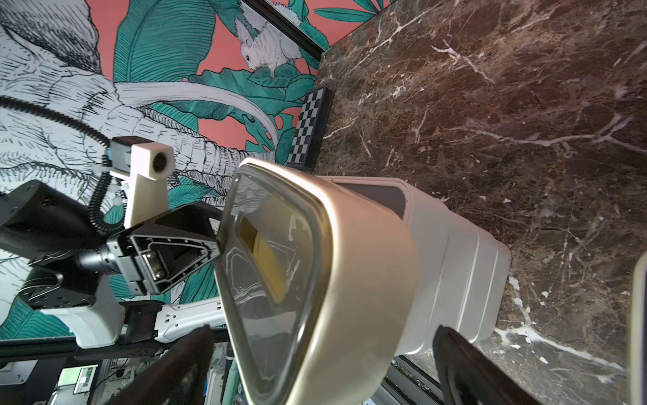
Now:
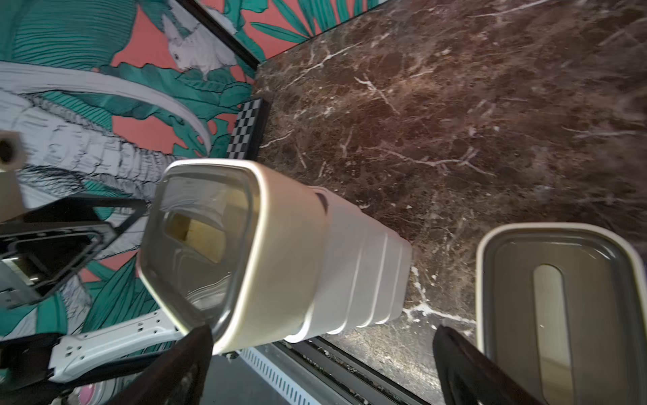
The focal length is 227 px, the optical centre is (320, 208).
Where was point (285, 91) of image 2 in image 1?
[349, 76]
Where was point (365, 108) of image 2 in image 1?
[445, 82]
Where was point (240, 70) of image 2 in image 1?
[304, 62]
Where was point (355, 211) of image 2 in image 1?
[439, 208]
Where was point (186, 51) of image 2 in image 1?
[255, 51]
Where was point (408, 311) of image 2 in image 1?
[503, 333]
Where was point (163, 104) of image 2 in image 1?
[237, 104]
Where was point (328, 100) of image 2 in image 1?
[398, 78]
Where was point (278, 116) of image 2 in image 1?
[342, 104]
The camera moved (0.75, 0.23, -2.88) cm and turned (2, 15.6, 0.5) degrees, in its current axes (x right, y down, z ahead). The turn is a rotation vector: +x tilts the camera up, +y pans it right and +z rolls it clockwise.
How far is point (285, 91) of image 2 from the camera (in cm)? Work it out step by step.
Same point in image 1: (349, 76)
Lens distortion: small, but non-square pixels can throw off triangulation
Depth by eye ≈ 69.5 cm
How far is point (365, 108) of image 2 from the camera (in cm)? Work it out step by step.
Same point in image 1: (445, 82)
Lens distortion: small, but non-square pixels can throw off triangulation
Depth by eye ≈ 49.6 cm
